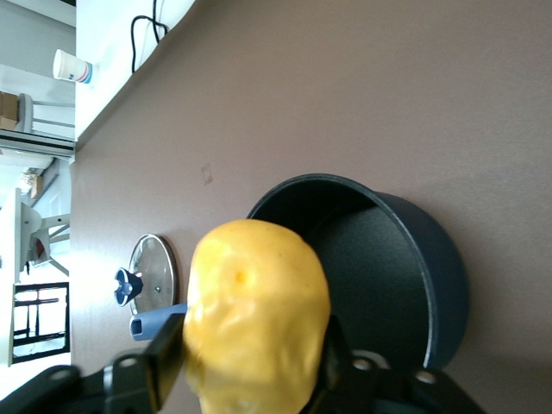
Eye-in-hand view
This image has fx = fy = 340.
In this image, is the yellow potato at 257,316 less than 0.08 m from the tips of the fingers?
yes

